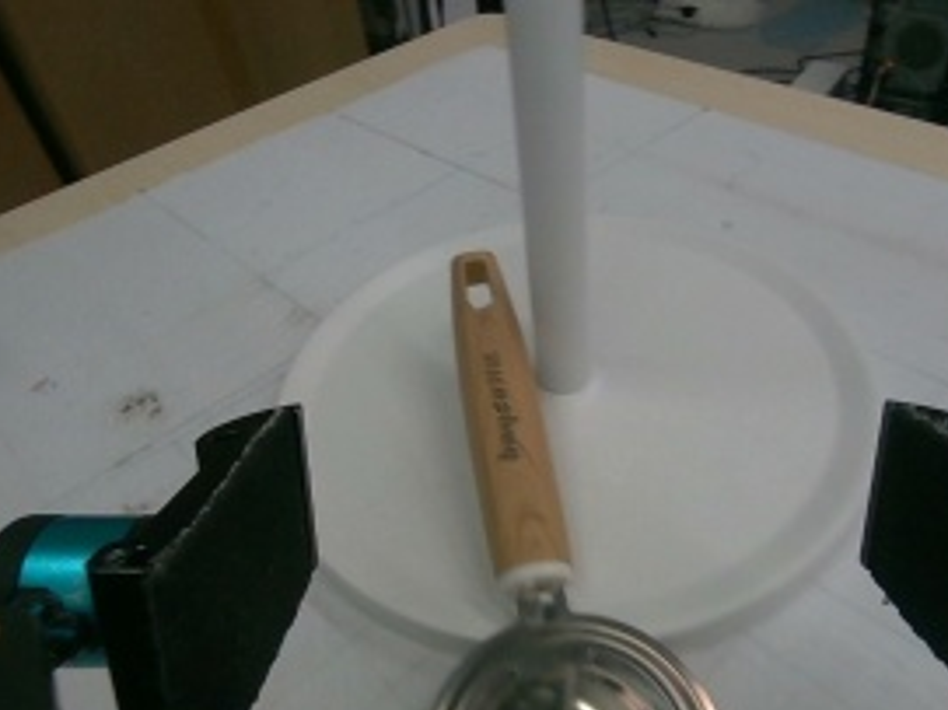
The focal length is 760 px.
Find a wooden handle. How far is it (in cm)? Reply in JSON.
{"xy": [498, 393], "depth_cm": 22.9}
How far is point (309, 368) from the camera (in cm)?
28.6
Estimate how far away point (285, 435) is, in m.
0.092
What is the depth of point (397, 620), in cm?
21.3
